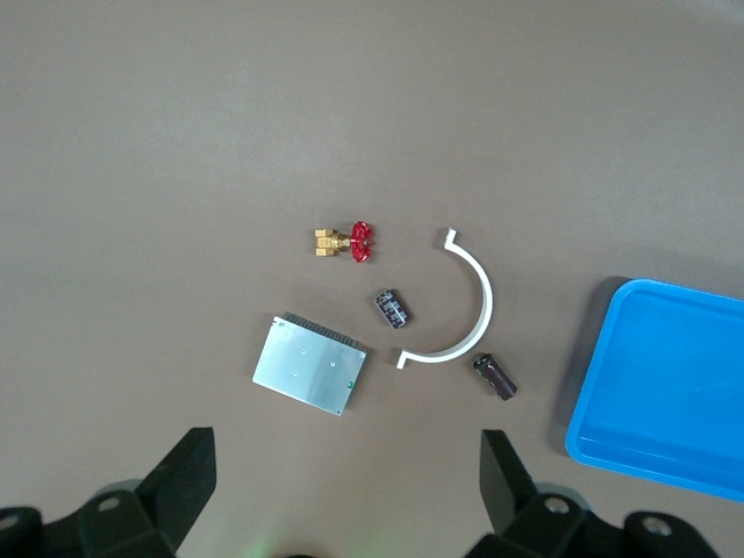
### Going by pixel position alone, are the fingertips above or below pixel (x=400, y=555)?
Above

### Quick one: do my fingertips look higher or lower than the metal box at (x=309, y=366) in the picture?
Lower

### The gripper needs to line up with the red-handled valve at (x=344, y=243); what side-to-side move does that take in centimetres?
3.1 cm left

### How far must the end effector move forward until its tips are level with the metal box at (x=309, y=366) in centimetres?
42.9 cm

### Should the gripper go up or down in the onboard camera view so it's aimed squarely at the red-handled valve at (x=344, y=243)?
Up

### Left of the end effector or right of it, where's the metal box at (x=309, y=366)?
Left

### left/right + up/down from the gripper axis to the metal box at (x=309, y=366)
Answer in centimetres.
7.8 cm left / 8.6 cm down

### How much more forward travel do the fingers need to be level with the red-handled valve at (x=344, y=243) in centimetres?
42.8 cm

